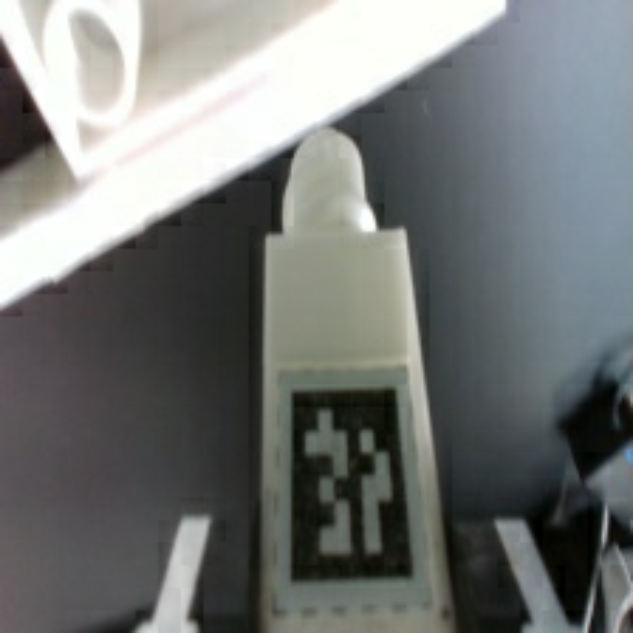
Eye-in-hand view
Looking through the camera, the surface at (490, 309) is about 32.9cm away.
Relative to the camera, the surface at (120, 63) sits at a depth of 19.1cm.
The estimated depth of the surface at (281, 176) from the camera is 25.0cm.
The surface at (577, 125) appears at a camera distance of 26.2cm.
